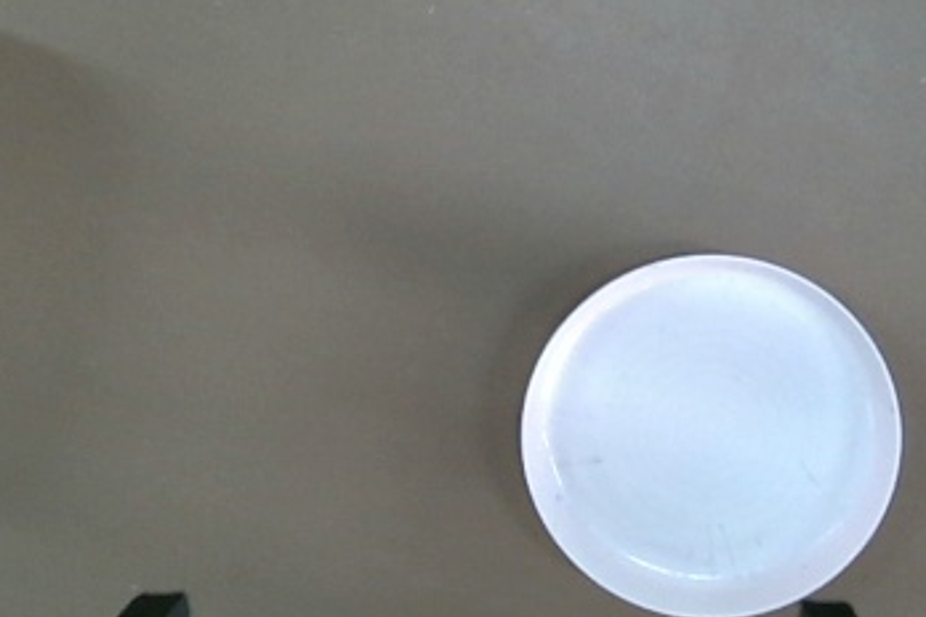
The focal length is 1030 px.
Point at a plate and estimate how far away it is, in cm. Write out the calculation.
Position in the image: (711, 434)
Endpoints: (522, 437), (900, 437)
Apparent span = 900 − 522 = 378 px
Actual span ≈ 18.3 cm
Depth = focal length × actual span ÷ apparent span = 1030 × 18.3 ÷ 378 = 49.9 cm
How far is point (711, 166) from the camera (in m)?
0.503
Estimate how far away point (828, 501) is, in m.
0.513
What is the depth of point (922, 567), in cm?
51.8
